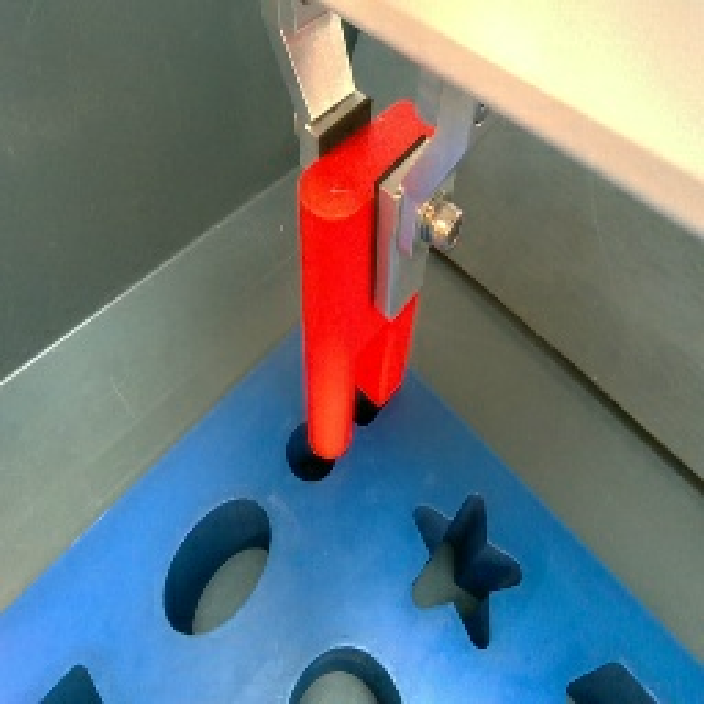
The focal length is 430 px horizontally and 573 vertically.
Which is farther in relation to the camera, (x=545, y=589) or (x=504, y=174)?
(x=504, y=174)

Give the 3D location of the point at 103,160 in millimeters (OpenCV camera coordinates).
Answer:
(-145, -86, 255)

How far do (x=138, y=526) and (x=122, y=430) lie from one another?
8.7 centimetres

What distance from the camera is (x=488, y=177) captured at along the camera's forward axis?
0.983 feet

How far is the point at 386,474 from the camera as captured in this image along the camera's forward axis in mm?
189

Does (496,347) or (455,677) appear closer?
(455,677)

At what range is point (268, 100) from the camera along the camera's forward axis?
31.9 cm

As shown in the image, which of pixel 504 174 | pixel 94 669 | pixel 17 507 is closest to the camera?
pixel 94 669

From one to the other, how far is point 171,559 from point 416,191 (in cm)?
13.8

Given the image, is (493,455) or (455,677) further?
(493,455)

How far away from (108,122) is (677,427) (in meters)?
0.360

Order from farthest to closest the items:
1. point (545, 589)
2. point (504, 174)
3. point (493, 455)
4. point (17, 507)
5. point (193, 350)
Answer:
point (504, 174), point (193, 350), point (17, 507), point (493, 455), point (545, 589)

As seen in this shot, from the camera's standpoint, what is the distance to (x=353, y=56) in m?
0.352

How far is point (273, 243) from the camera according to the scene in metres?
0.320

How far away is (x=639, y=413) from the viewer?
25.8 cm

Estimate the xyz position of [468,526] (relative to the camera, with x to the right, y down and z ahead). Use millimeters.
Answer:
(59, 62, 201)

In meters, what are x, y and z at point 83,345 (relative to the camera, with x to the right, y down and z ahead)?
(-0.164, -0.003, 0.269)

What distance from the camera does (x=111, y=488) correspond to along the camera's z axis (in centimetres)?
22.9

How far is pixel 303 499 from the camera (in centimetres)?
18.2

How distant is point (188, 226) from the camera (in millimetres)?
310

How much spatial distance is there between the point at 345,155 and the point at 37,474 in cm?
21.7

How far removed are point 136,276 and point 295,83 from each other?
0.219m

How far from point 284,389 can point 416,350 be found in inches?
4.32
